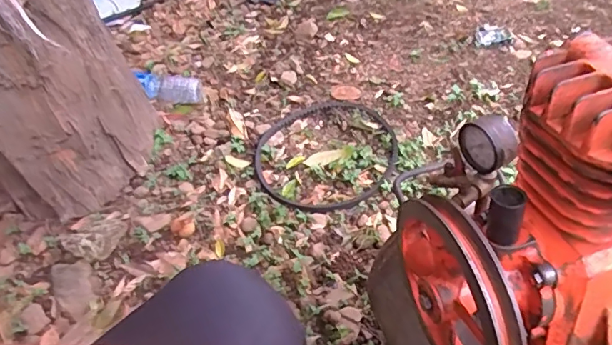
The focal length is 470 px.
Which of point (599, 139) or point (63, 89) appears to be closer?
point (599, 139)

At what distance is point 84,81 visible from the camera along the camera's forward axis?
31.84 inches

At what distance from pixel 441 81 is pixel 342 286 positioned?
70.2 cm

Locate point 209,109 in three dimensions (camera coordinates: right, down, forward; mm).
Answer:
(-241, -159, 1201)

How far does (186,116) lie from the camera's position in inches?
46.39

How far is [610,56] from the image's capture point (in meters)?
0.288

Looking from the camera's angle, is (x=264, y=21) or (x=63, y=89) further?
(x=264, y=21)

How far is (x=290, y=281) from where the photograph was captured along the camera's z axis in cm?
81.1

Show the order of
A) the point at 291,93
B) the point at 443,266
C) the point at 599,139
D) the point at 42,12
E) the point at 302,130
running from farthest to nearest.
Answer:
1. the point at 291,93
2. the point at 302,130
3. the point at 42,12
4. the point at 443,266
5. the point at 599,139

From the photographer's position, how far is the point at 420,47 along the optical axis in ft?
4.572

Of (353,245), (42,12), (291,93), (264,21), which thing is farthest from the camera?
(264,21)

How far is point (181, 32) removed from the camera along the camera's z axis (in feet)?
5.073

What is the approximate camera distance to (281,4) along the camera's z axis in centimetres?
169.8

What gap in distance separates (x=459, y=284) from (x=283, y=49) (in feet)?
3.915

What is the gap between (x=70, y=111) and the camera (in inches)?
32.35

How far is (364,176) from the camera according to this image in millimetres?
996

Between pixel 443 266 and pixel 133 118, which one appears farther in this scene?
pixel 133 118

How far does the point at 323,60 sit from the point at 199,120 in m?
0.441

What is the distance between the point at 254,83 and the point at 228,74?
0.327 ft

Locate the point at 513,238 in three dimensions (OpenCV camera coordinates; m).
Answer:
(0.143, 0.046, 0.322)

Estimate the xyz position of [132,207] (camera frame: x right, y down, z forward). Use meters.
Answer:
(-0.333, 0.067, 0.935)

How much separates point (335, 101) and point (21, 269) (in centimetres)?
75.6

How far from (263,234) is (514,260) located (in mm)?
613
